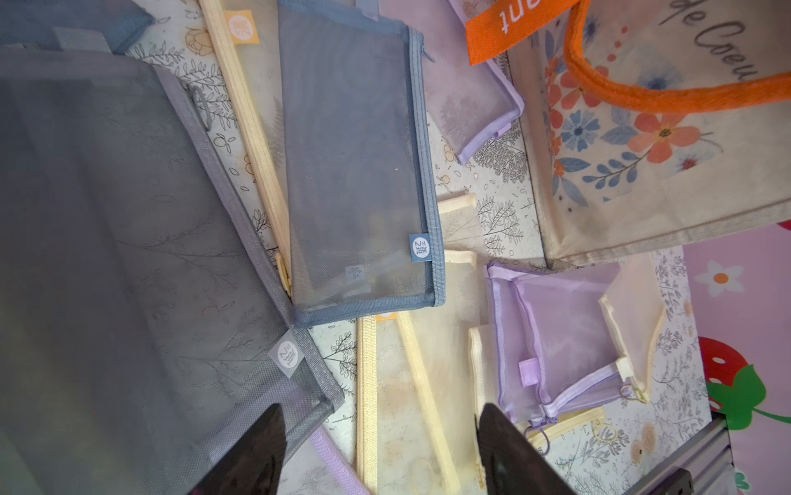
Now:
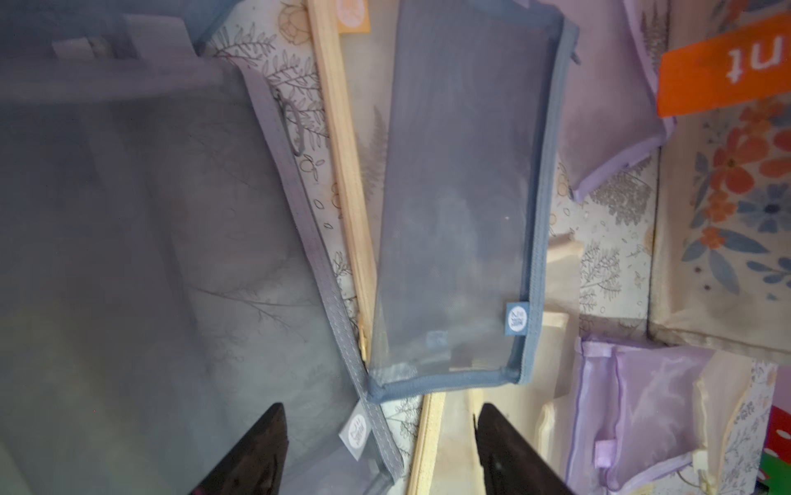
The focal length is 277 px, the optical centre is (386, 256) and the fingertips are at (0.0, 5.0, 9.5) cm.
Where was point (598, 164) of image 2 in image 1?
[473, 135]
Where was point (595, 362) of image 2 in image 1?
[500, 283]
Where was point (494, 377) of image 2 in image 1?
[414, 302]
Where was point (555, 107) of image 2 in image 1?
[417, 88]
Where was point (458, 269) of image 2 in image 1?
[363, 214]
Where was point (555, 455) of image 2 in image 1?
[488, 375]
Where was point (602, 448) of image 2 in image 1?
[526, 366]
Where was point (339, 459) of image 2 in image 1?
[279, 390]
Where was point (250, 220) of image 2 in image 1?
[173, 185]
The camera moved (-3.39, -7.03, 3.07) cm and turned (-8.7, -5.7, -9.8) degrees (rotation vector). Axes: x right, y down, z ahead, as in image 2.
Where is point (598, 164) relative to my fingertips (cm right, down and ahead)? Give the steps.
Match in image 1: (473, 135)
Lens distortion: small
Without the rotation = (473, 135) rotated by (8.7, 5.7, 9.8) degrees = (539, 96)
Shift in y = 96 − 164 = -68 px
Pixels from centre = 96 − 256 = -160 px
Depth = (focal length × move down − pixels from centre × move ahead) ÷ shift = (277 × (-7.03) − (-160) × 3.07) ÷ (-68) = (-1947.31 − (-491.2)) ÷ (-68) = -1456.11 ÷ (-68) = 21.4 cm
Right of the camera ≈ 16.4 cm
Down from the camera ≈ -6.7 cm
From the fingertips = (right, down, depth) − fingertips = (16.4, -6.7, 21.4) − (0.0, 5.0, 9.5) = (16.4, -11.7, 11.9) cm
If I closed now, would that point be between the fingertips? no
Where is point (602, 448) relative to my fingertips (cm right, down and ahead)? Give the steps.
Match in image 1: (526, 366)
Lens distortion: small
Without the rotation = (526, 366) rotated by (8.7, 5.7, 9.8) degrees = (536, 348)
Shift in y = 348 − 448 = -100 px
Pixels from centre = 348 − 256 = 92 px
Depth = (focal length × move down − pixels from centre × move ahead) ÷ shift = (277 × (-7.03) − 92 × 3.07) ÷ (-100) = (-1947.31 − 282.44) ÷ (-100) = -2229.75 ÷ (-100) = 22.3 cm
Right of the camera ≈ 17.6 cm
Down from the camera ≈ 14.5 cm
From the fingertips = (right, down, depth) − fingertips = (17.6, 14.5, 22.3) − (0.0, 5.0, 9.5) = (17.6, 9.5, 12.8) cm
If I closed now, would that point be between the fingertips? no
